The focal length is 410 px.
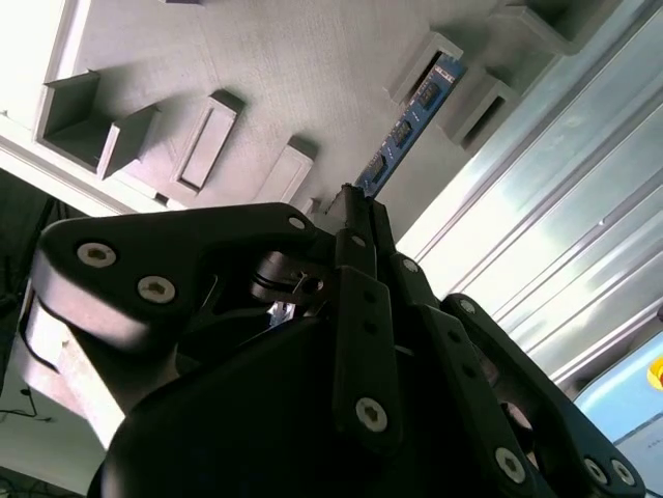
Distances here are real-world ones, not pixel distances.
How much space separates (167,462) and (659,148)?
11.10 inches

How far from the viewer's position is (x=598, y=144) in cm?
22.8

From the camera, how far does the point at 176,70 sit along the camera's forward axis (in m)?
0.215

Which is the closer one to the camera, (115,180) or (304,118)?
(304,118)

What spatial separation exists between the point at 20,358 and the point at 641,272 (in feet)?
1.072

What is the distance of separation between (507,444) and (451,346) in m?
0.024

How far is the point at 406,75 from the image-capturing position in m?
0.194

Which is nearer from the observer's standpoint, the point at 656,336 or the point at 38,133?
the point at 38,133

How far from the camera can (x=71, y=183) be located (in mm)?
262

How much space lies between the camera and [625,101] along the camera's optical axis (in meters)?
0.216

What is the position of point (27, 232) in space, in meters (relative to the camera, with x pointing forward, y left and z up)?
(1.259, 0.939, 0.039)

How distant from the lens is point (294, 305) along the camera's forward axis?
0.111 metres

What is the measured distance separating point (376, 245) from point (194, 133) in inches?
5.36

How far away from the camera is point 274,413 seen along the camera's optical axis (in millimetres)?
67

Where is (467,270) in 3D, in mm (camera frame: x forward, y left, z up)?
(275, -92, -16)

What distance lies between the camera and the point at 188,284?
0.078 m

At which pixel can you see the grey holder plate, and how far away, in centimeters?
(281, 73), 21.2 centimeters

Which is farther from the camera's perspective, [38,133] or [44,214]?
[44,214]
